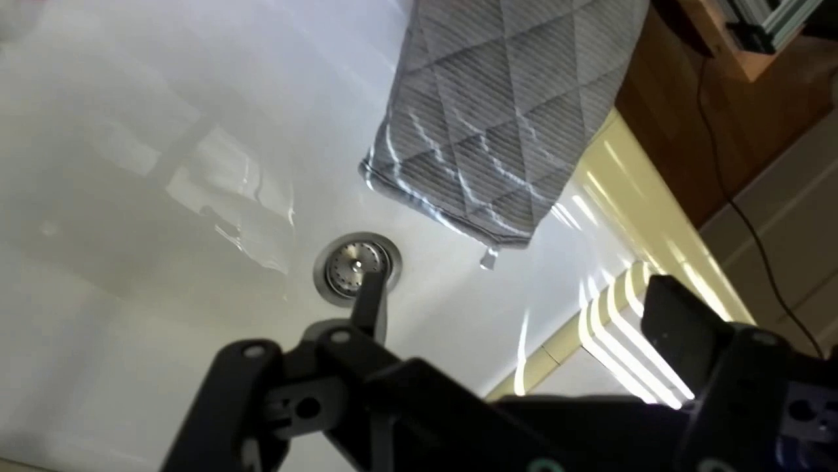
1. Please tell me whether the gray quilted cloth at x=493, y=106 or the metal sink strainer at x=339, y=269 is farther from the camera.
metal sink strainer
